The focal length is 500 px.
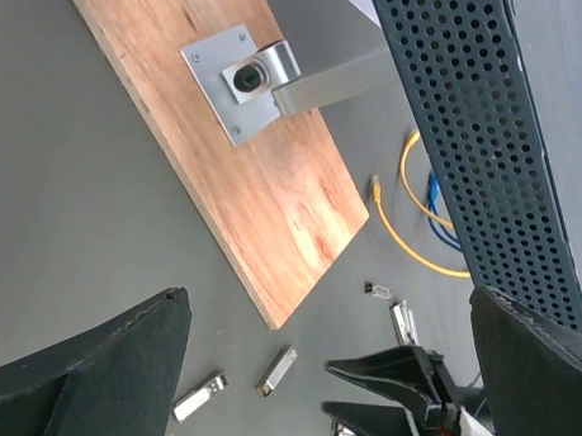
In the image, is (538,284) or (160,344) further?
(538,284)

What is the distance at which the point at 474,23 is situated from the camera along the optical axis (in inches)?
6.42

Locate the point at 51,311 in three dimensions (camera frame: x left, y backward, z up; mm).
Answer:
(164, -347, -64)

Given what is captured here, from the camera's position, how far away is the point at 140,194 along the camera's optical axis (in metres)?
0.41

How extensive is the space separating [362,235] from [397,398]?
0.28 meters

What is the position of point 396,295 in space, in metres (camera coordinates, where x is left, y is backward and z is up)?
(-0.145, -0.669, -0.107)

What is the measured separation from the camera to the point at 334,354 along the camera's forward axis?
0.56 meters

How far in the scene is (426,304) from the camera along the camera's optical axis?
0.73 meters

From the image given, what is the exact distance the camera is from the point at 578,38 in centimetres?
30.5

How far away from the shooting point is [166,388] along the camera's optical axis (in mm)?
131

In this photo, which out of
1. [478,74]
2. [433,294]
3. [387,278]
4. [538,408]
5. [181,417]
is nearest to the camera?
[538,408]

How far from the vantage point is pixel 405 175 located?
0.74 metres

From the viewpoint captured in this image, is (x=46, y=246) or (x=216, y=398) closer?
(x=46, y=246)

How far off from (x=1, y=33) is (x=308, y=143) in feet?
1.01

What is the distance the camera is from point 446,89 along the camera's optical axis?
17.7 centimetres

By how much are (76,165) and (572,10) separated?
0.35 meters

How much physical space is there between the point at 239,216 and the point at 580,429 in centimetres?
40.8

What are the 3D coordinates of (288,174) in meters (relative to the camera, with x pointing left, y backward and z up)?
(0.002, -0.535, 0.046)

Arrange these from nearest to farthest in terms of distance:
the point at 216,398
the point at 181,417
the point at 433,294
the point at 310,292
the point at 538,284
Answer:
the point at 538,284 < the point at 181,417 < the point at 216,398 < the point at 310,292 < the point at 433,294

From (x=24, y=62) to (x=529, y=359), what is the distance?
0.38m

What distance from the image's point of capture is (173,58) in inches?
17.68

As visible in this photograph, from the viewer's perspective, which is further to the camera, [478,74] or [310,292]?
[310,292]

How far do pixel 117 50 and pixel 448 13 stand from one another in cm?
31.9
